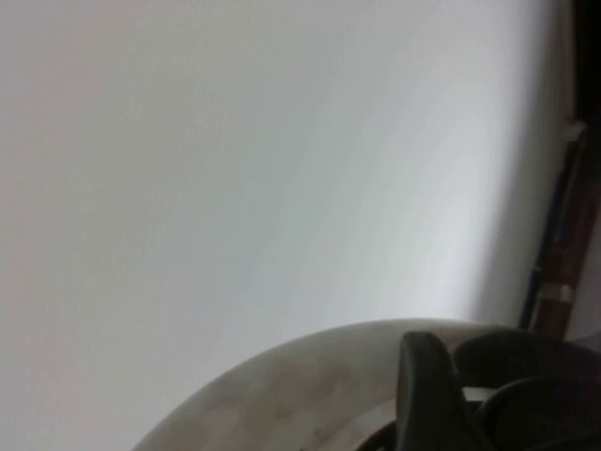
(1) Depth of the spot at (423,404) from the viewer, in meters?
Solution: 0.084
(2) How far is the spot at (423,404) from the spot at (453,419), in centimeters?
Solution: 0.5
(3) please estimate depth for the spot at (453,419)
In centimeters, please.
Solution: 8.0
